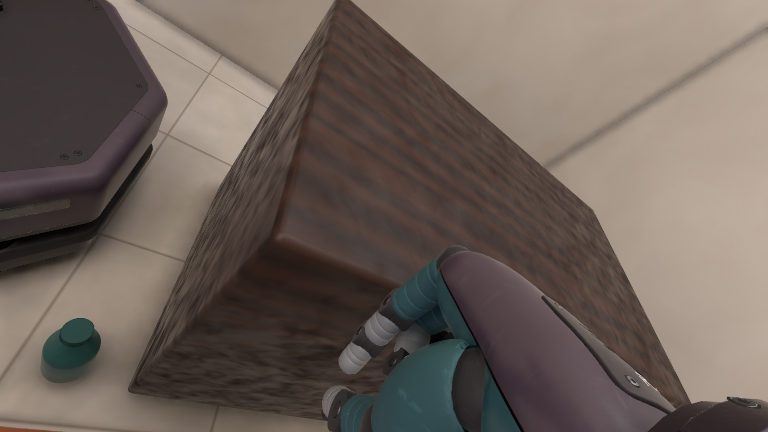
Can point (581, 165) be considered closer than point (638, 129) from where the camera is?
No

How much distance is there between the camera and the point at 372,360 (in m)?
0.41

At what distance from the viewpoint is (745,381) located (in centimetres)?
76.1

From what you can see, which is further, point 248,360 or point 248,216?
point 248,360

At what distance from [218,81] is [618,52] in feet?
4.11

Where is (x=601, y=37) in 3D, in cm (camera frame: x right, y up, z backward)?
(66.9, 54.9, -104.5)

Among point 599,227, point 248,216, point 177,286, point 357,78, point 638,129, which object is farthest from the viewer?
point 638,129

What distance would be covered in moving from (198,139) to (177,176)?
5.43 inches

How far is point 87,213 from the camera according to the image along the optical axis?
48.8 centimetres

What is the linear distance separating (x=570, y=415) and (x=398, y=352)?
102 millimetres

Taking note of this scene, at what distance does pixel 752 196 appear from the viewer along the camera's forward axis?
2.895 feet

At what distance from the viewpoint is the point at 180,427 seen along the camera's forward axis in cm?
57.0

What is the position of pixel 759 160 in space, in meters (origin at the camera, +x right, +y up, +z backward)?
(0.996, 0.147, -0.901)

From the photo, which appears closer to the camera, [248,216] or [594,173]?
[248,216]

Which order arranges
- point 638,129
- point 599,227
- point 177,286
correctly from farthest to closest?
point 638,129 > point 599,227 > point 177,286

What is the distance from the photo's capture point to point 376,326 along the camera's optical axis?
17.2cm

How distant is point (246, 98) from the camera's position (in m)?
1.07

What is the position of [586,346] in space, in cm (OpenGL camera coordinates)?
(5.0, -3.2, -8.4)

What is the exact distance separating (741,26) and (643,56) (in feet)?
0.84

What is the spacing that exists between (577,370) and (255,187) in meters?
0.35

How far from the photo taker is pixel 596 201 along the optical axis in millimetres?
1210

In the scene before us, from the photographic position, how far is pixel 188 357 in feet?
1.33

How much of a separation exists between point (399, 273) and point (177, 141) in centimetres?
79.9
